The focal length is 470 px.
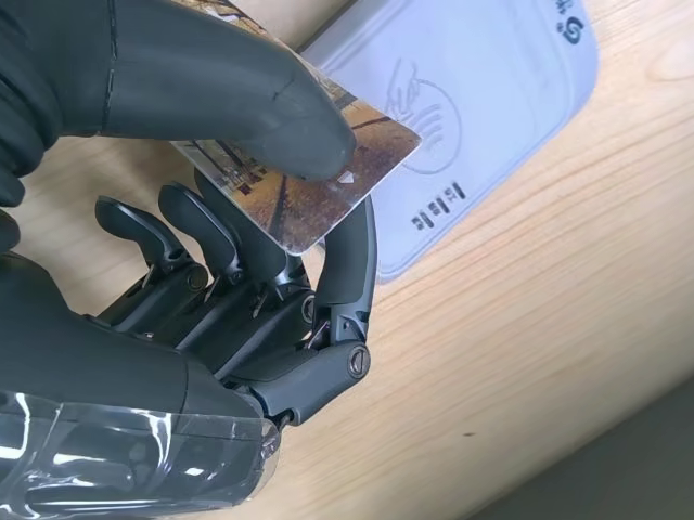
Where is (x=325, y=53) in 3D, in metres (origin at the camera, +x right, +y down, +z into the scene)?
(-0.008, -0.074, 0.167)

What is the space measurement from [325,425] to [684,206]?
234 mm

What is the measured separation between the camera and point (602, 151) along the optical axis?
23.3 centimetres

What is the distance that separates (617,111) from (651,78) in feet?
0.07

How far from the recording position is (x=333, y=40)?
0.17m

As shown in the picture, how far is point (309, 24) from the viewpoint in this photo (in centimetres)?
17.9

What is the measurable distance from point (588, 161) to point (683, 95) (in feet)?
0.19

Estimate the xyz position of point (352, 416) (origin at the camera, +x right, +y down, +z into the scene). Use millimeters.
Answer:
(3, 84, 248)

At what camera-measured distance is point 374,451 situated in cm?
26.3

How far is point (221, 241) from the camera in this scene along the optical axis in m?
0.15

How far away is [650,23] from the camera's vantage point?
213 mm

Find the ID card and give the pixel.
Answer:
(310, 184)

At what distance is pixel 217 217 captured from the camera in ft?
0.50

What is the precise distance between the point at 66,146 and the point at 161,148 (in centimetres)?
3.3

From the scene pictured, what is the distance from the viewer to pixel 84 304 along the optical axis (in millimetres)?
194
